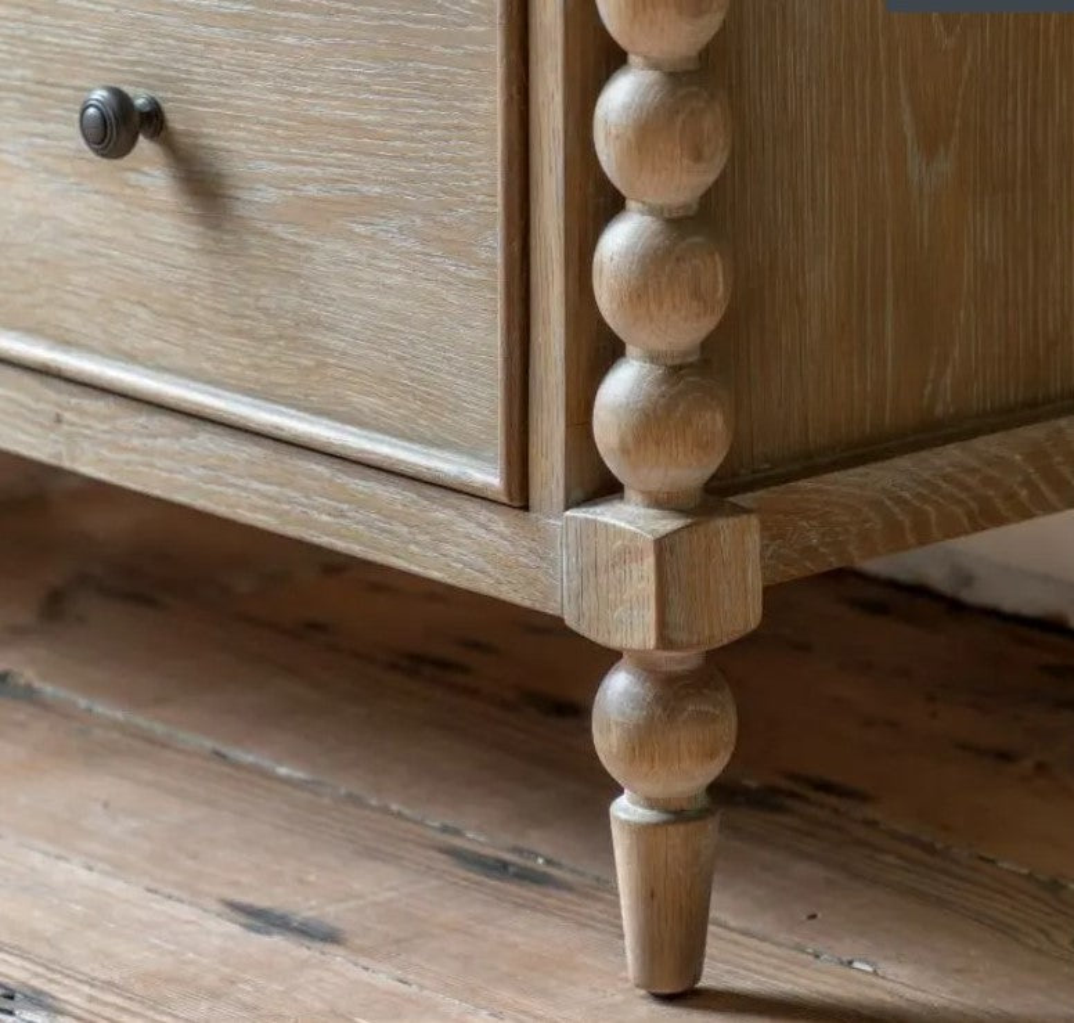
> Is the tapered wooden foot at less than 3 metres from the camera?
A. Yes B. No
A
> For this image, is the camera closer to the surface at (157, 741) or not, when compared with the square block on leg?
A. Yes B. No
B
> how far is it the tapered wooden foot at (665, 804) to the square block on leg at (662, 575)
A rough figure will do.
0.1 metres.
> For this image, determine the depth of the surface at (853, 501).
A. 1.2 metres B. 2.4 metres
A
> which is nearer, the surface at (140, 532) or the surface at (339, 507)
A. the surface at (339, 507) B. the surface at (140, 532)
A
